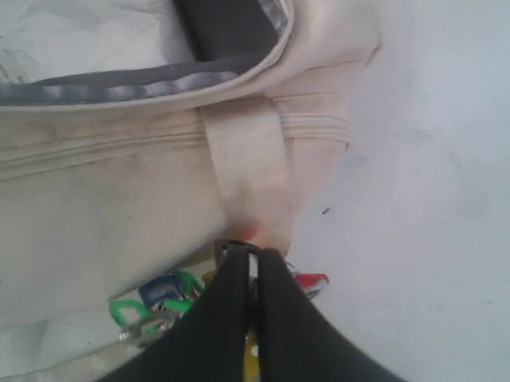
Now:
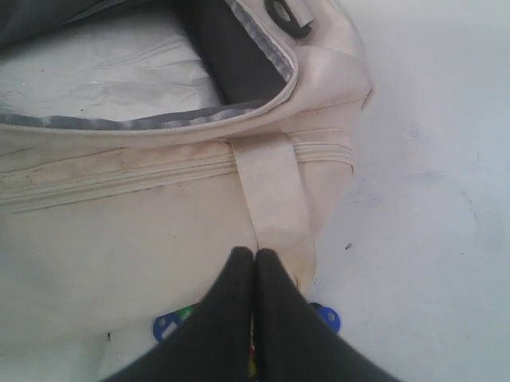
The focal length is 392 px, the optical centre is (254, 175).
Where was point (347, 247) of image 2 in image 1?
[324, 212]
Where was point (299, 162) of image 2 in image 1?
[286, 139]
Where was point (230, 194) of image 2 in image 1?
[198, 171]
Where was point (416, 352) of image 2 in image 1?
[386, 323]
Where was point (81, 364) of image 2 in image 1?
[26, 339]
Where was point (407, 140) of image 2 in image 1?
[400, 89]
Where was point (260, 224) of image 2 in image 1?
[233, 209]
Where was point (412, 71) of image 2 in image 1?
[414, 1]
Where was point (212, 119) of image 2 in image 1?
[176, 87]
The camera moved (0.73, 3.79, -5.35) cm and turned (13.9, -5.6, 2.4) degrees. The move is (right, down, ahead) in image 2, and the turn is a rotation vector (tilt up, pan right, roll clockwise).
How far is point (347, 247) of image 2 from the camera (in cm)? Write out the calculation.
Same point in image 1: (324, 212)
Lens distortion: small
With the camera's turn undone = (324, 212) rotated by (-13.9, 5.6, -2.4) degrees = (373, 310)
Parallax in y = 310 - 247 = 63 px
Pixels from centre = 310 - 175 = 135 px
Depth = (focal length * move down - pixels from centre * move ahead) / parallax = (392 * 3.79 - 135 * (-5.35)) / 63 = (1485.68 - (-722.25)) / 63 = 2207.93 / 63 = 35.0 cm
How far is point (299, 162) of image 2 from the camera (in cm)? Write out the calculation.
Same point in image 1: (286, 139)
Lens distortion: small
With the camera's turn undone = (286, 139) rotated by (-13.9, 5.6, -2.4) degrees = (326, 233)
Parallax in y = 233 - 162 = 71 px
Pixels from centre = 233 - 175 = 58 px
Depth = (focal length * move down - pixels from centre * move ahead) / parallax = (392 * 3.79 - 58 * (-5.35)) / 71 = (1485.68 - (-310.3)) / 71 = 1795.98 / 71 = 25.3 cm
